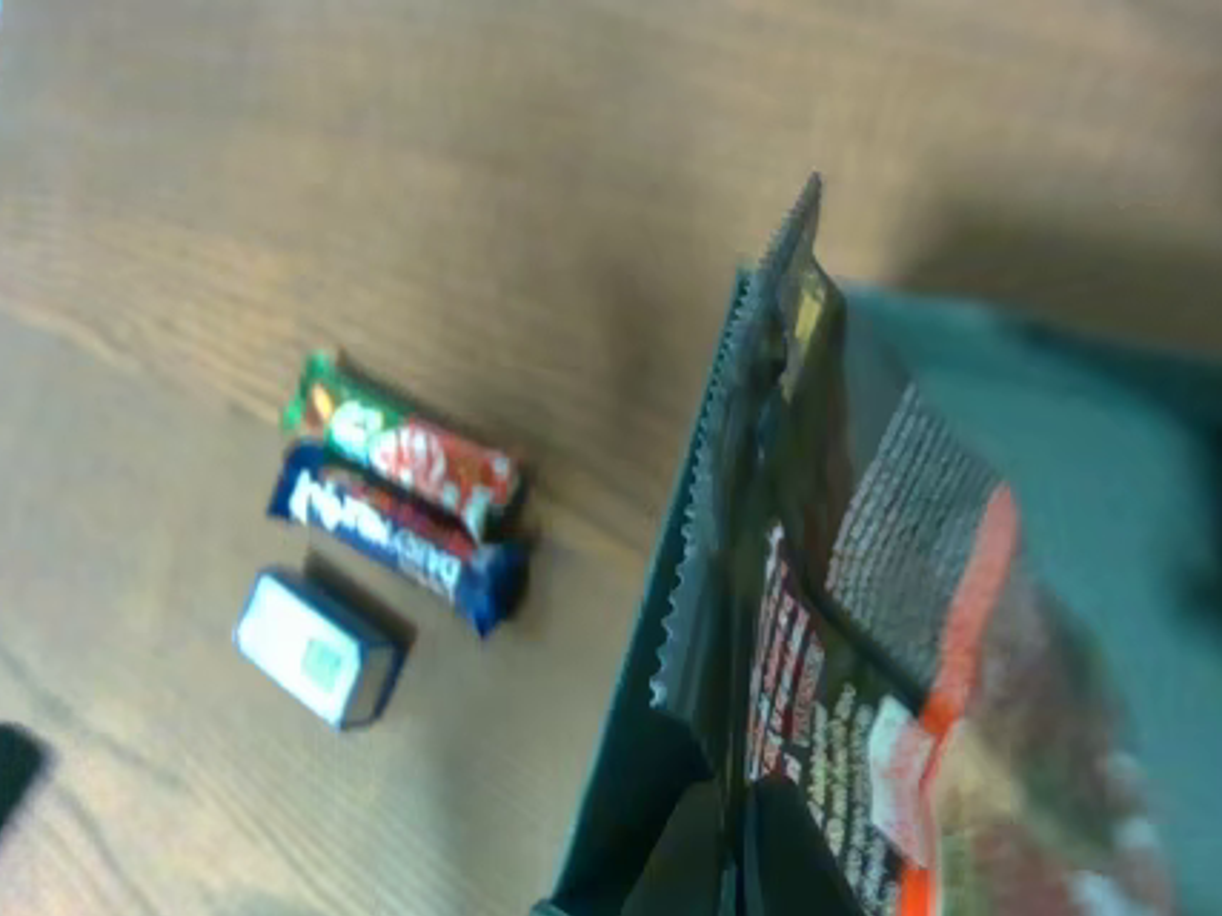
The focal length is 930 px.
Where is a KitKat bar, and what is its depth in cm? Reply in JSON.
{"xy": [344, 413], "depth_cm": 38.8}
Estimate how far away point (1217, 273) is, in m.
0.254
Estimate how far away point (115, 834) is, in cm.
47.6
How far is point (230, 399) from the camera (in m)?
0.458
